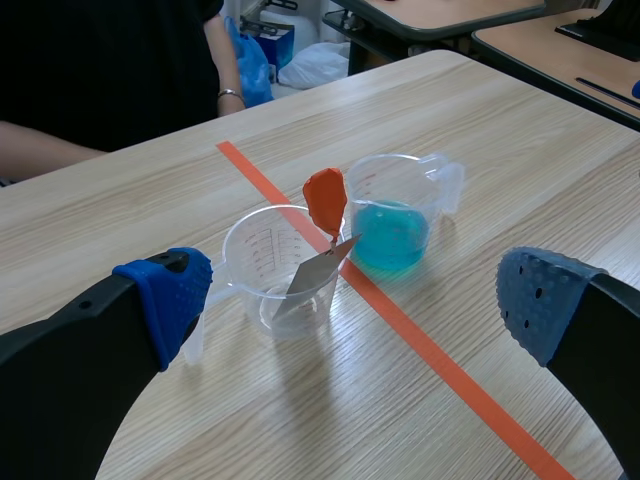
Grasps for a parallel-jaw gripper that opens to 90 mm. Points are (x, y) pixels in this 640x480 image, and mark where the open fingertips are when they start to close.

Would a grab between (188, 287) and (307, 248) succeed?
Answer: No

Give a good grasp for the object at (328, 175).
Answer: [[321, 167], [371, 247]]

